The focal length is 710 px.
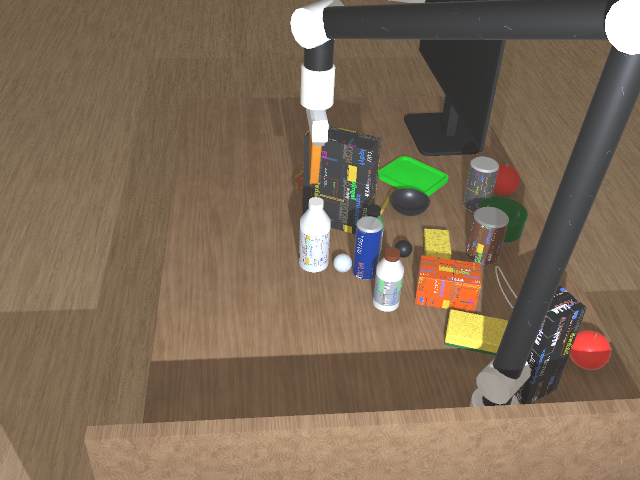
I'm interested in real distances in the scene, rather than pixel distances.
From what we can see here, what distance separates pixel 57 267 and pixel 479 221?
1655 millimetres

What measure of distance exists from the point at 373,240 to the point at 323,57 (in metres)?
0.437

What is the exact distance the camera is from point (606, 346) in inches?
50.99

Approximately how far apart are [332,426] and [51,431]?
4.628 ft

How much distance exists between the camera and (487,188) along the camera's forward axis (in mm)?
1661

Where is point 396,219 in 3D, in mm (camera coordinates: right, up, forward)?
(180, 48, 1676)

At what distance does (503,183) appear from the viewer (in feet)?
5.660

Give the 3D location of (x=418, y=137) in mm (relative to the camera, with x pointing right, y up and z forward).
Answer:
(270, 281, 1959)

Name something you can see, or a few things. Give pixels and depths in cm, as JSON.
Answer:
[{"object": "can", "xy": [487, 235], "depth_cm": 150.2}]

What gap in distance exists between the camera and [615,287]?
8.450ft

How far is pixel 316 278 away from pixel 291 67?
261.6 cm

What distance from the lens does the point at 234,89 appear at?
3.677m

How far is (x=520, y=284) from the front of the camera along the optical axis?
4.960ft

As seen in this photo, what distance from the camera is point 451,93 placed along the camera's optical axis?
1.870 metres

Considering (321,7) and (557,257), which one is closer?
(557,257)

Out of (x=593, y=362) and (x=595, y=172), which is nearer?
(x=595, y=172)

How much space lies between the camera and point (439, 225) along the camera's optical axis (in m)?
1.664

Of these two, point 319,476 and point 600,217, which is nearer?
point 319,476
